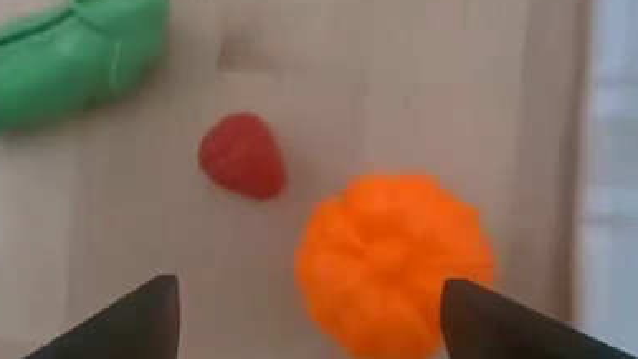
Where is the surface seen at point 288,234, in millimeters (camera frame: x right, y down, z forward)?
(-10, 17, 170)

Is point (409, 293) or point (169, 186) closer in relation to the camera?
point (409, 293)

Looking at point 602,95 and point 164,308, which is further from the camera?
point 602,95

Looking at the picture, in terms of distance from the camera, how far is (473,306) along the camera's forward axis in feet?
0.310

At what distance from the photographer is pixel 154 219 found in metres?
0.173

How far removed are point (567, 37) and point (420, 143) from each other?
0.054 metres

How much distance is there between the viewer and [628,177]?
156 millimetres

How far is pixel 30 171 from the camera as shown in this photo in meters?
0.178

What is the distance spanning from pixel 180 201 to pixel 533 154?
11.1 centimetres

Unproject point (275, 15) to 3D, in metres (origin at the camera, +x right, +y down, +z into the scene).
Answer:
(-0.015, -0.054, 0.180)

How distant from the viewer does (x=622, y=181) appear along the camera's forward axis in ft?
0.510

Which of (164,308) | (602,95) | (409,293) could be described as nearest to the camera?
(164,308)

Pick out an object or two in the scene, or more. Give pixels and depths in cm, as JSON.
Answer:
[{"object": "green pod", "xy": [12, 57], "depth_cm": 15.4}, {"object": "small red berry", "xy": [240, 156], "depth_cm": 15.6}]

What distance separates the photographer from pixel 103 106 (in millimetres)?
180

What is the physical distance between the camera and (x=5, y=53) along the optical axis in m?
0.154

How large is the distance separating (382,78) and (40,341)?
14.4cm

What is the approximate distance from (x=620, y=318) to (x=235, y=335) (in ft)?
0.358

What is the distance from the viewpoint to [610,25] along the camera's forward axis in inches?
6.43
